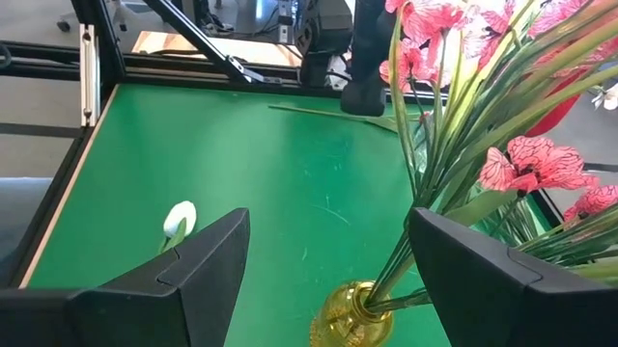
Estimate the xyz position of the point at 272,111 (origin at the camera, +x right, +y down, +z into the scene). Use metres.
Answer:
(-0.064, -0.107, 0.569)

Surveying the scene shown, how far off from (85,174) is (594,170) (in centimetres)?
262.7

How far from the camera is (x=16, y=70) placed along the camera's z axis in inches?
20.26

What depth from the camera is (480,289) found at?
2.88 inches

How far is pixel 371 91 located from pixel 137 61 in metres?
0.432

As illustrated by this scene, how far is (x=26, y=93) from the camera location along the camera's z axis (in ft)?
5.127

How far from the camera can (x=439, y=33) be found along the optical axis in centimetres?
13.7

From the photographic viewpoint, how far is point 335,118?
0.586 meters

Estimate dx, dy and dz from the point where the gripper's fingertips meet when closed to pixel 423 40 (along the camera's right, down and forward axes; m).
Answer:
(0.042, -0.078, 0.033)

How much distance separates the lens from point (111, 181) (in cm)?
42.0

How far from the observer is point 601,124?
2346 mm

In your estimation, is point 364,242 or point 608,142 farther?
point 608,142

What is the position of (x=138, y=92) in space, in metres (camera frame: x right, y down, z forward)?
(-0.296, -0.137, 0.544)

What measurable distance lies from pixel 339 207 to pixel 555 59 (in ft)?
1.118

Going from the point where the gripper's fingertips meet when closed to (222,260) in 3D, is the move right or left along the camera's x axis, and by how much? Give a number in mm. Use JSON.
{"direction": "left", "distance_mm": 31}

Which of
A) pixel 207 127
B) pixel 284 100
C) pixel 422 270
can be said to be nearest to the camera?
pixel 422 270

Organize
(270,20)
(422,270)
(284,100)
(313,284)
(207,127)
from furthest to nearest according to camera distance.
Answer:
(270,20)
(284,100)
(207,127)
(313,284)
(422,270)

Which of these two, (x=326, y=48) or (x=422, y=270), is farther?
(x=326, y=48)

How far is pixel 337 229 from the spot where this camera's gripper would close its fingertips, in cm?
32.8

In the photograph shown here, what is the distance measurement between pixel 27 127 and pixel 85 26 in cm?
135.6

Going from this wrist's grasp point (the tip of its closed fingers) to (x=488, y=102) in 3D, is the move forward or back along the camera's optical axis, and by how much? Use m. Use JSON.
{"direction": "forward", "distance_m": 0.046}

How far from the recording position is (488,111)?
0.504 ft

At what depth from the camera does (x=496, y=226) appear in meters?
0.482

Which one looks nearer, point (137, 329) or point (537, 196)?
point (137, 329)

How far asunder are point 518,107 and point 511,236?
0.405 m

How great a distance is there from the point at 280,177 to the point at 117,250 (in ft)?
0.746

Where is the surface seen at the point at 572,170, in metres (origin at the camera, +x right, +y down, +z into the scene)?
(0.090, 0.000, 0.105)
